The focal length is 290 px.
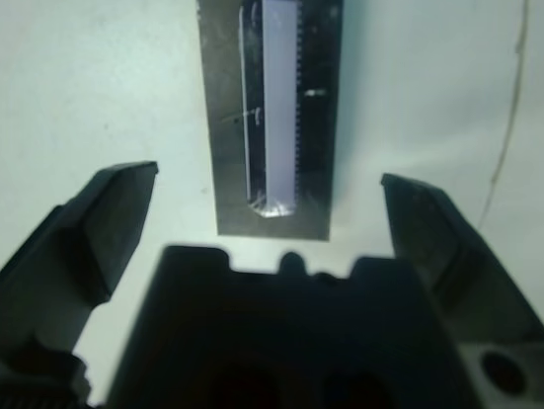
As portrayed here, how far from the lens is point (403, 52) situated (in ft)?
0.406

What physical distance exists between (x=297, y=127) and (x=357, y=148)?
0.041 meters

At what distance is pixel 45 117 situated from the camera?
0.158 meters

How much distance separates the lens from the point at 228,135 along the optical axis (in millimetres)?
122

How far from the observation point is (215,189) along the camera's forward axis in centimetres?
13.2

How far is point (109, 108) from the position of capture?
5.97 inches

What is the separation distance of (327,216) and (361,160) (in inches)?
1.45

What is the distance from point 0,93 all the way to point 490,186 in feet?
0.863

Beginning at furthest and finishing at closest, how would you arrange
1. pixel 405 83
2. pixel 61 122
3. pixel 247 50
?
1. pixel 61 122
2. pixel 405 83
3. pixel 247 50

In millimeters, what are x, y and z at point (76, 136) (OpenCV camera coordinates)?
(-109, -38, 160)

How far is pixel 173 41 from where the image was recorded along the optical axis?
5.29 inches

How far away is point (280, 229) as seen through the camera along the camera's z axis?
13.4 cm

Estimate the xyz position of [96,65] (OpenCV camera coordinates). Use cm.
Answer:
(-8.9, -7.0, 14.4)

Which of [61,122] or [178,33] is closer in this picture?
[178,33]

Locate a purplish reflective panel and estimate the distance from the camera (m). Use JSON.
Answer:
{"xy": [274, 97], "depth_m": 0.113}

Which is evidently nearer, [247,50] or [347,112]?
[247,50]

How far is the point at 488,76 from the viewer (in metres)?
0.122

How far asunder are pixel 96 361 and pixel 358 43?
28.3cm
